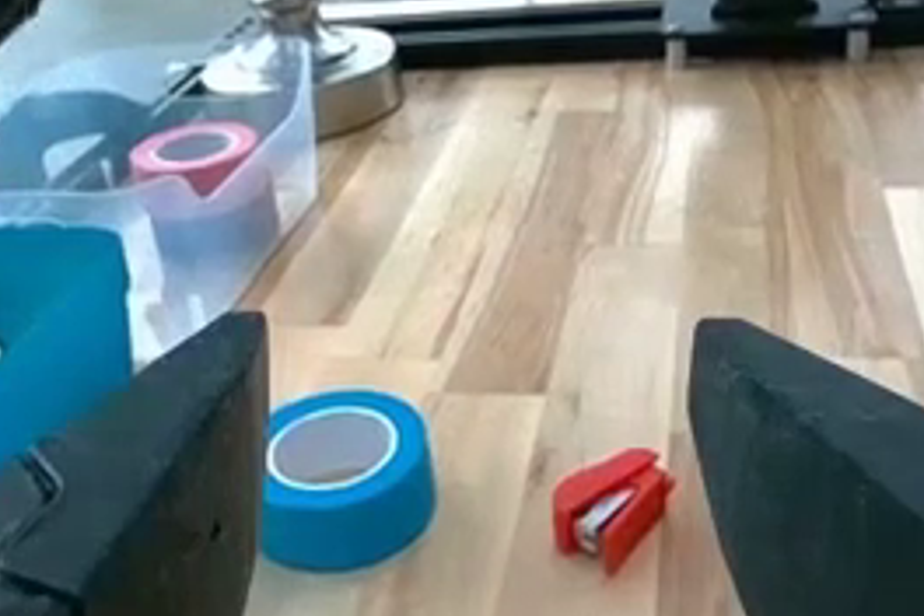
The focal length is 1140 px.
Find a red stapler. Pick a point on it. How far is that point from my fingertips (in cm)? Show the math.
Where the fingertips would meet: pixel (488, 392), depth ≈ 11.0 cm
Red stapler: pixel (610, 498), depth ≈ 35.0 cm
Ahead = object depth - fingertip depth = 35.0 - 11.0 = 24.0 cm
Right of the fingertips ≈ 6.0 cm
Down from the fingertips ≈ 7.5 cm
Distance = sqrt(ahead^2 + right^2 + down^2) = sqrt(24.0^2 + 6.0^2 + 7.5^2) = 25.9 cm
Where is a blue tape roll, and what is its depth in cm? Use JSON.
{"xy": [348, 439], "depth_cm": 38.0}
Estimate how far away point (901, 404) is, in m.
0.085
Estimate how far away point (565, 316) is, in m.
0.475
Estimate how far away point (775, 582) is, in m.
0.088
